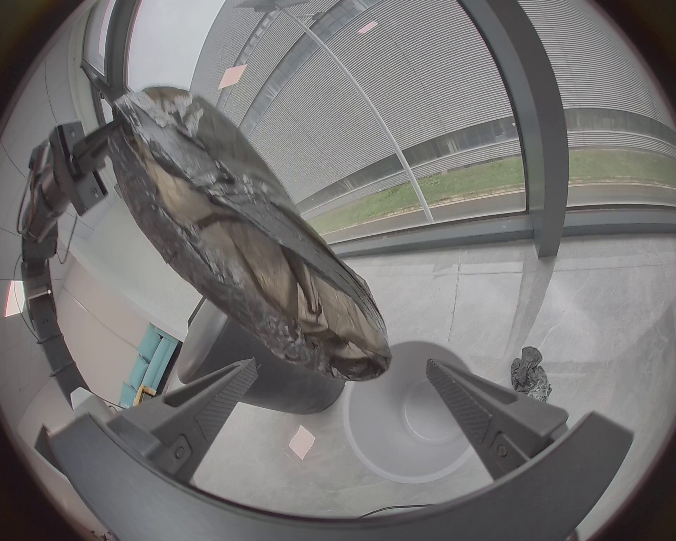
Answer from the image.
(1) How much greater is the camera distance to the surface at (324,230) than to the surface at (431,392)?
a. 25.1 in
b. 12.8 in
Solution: a
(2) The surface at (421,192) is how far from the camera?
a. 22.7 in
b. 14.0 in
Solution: a
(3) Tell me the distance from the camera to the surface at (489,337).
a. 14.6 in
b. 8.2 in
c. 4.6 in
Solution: a
